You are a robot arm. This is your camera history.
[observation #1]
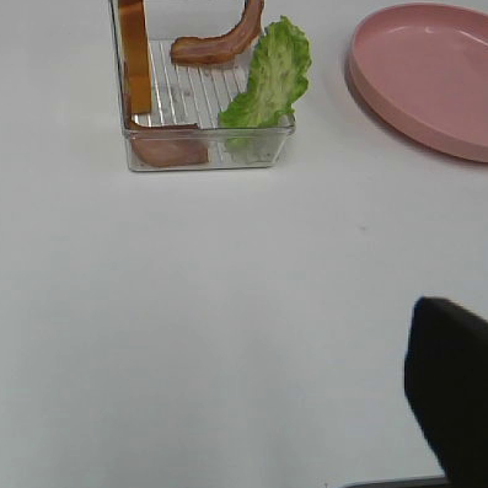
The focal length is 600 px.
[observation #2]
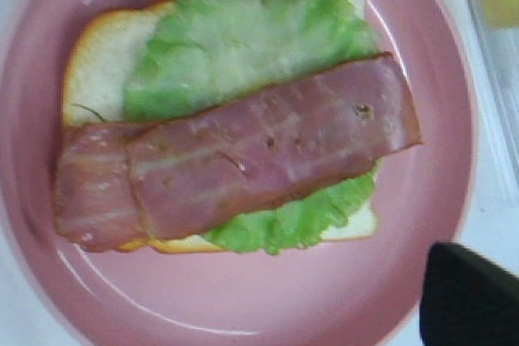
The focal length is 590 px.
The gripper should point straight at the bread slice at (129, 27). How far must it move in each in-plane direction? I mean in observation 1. Left 22 mm, up 20 mm
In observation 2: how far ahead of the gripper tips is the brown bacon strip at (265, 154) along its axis 116 mm
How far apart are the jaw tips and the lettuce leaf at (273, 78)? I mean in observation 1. 402 mm
